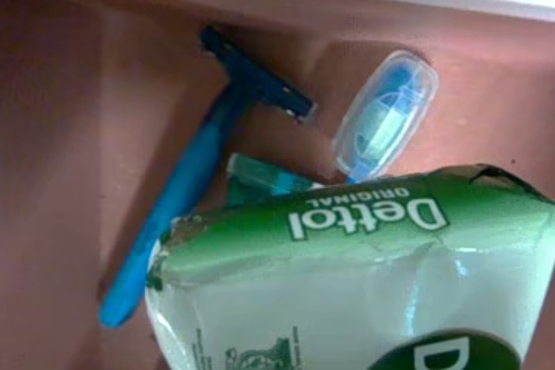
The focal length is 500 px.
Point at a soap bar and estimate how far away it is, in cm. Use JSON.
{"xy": [347, 296], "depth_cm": 5.8}
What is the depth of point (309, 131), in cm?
16.1
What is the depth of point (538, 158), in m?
0.152
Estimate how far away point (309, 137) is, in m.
0.161
